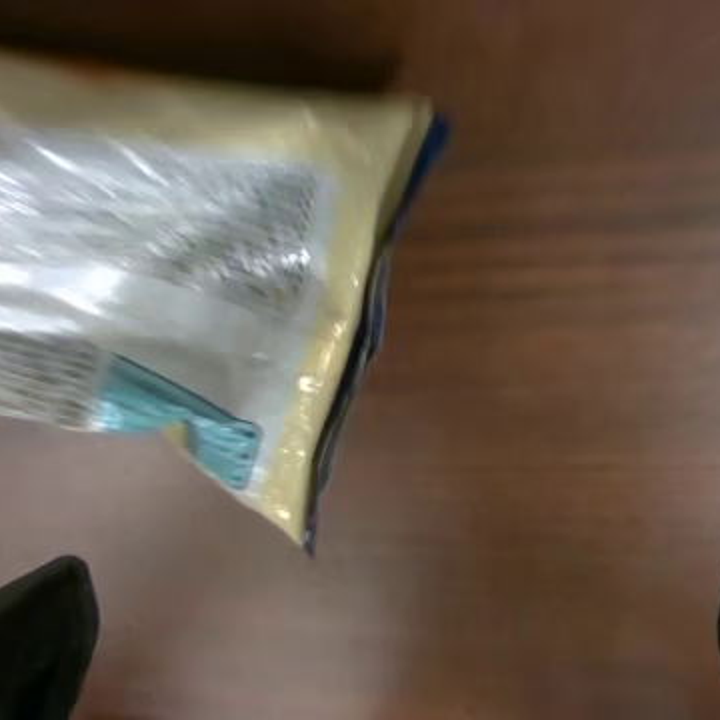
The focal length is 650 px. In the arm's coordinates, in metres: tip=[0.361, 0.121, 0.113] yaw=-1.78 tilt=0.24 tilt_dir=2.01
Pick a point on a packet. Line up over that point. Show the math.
Packet: at (81, 249)
Where the gripper would land: (485, 255)
Offset right in the image ≈ -0.119 m
Offset up in the image ≈ 0.003 m
Image right, in the arm's axes = (cos(yaw), sin(yaw)) = (cos(-1.78), sin(-1.78)) = (-0.208, -0.978)
Image up, in the arm's axes = (-sin(yaw), cos(yaw)) = (0.978, -0.208)
Move = offset right × image right + offset up × image up = -0.119 × (-0.208, -0.978) + 0.003 × (0.978, -0.208) = (0.028, 0.116) m
New position = tip + move = (0.361, 0.121) + (0.028, 0.116) = (0.389, 0.237) m
Length of the move = √(0.028² + 0.116²) = 0.119 m
Lined up before moving (within 0.02 m)? 0.119 ≥ 0.02, so no
